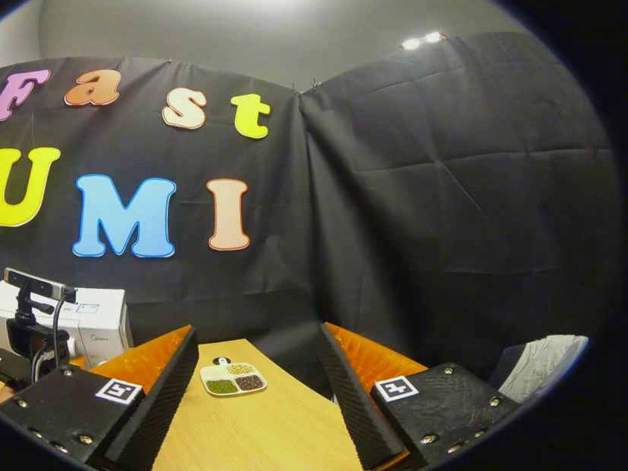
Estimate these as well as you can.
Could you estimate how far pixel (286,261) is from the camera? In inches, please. 38.4 inches.
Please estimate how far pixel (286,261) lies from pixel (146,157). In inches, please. 27.7 inches.
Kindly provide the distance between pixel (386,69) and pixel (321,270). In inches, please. 41.4 inches.
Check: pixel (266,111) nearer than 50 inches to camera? Yes.
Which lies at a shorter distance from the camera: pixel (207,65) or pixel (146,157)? Pixel (146,157).
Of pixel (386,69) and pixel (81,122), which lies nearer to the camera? Pixel (81,122).
